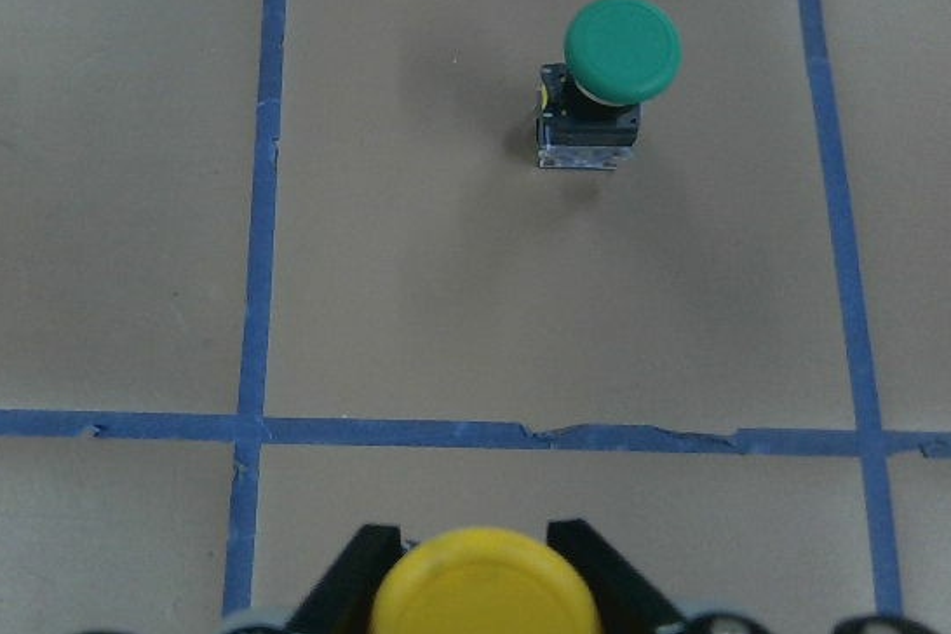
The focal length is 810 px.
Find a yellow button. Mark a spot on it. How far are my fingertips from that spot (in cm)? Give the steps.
Where the fingertips would meet: pixel (470, 563), depth ≈ 16.0 cm
Yellow button: pixel (483, 610), depth ≈ 12.7 cm
Ahead = object depth - fingertip depth = 12.7 - 16.0 = -3.3 cm
Right of the fingertips ≈ 0.0 cm
Down from the fingertips ≈ -0.4 cm
Total distance = sqrt(ahead^2 + right^2 + down^2) = sqrt((-3.3)^2 + 0.0^2 + (-0.4)^2) = 3.3 cm
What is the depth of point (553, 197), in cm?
33.3
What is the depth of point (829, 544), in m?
0.301
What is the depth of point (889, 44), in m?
0.349
